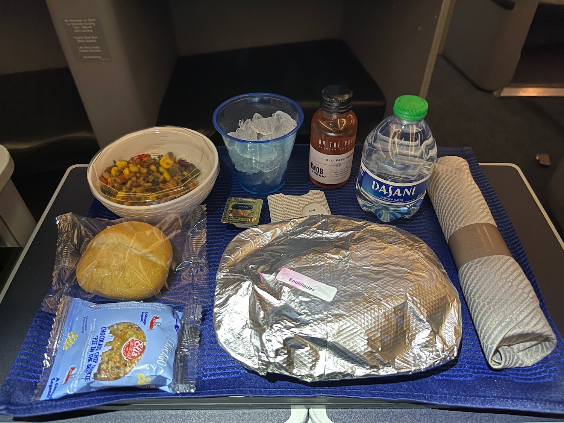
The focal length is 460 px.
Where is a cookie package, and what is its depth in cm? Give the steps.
Pixel: (111, 347)
Endpoints: (46, 360), (198, 319)
Span in the image = sqrt((198 - 46)**2 + (360 - 319)**2) = 157 px
Real span ~ 11.9 cm
Distance = focal length * real span / span in the image = 460 * 11.9 / 157 = 34.9 cm
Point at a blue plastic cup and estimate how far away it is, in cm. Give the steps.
Pixel: (257, 154)
Endpoints: (250, 93), (266, 193)
Span in the image = sqrt((266 - 250)**2 + (193 - 93)**2) = 101 px
Real span ~ 10.1 cm
Distance = focal length * real span / span in the image = 460 * 10.1 / 101 = 46.0 cm
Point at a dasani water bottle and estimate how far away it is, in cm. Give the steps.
Pixel: (397, 162)
Endpoints: (382, 220), (415, 95)
Span in the image = sqrt((415 - 382)**2 + (220 - 95)**2) = 129 px
Real span ~ 12.1 cm
Distance = focal length * real span / span in the image = 460 * 12.1 / 129 = 43.1 cm
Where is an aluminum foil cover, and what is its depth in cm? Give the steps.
Pixel: (346, 323)
Endpoints: (215, 290), (459, 312)
Span in the image = sqrt((459 - 215)**2 + (312 - 290)**2) = 245 px
Real span ~ 18.2 cm
Distance = focal length * real span / span in the image = 460 * 18.2 / 245 = 34.2 cm
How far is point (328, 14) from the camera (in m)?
0.641
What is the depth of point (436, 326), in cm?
33.7
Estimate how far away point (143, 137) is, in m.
0.480
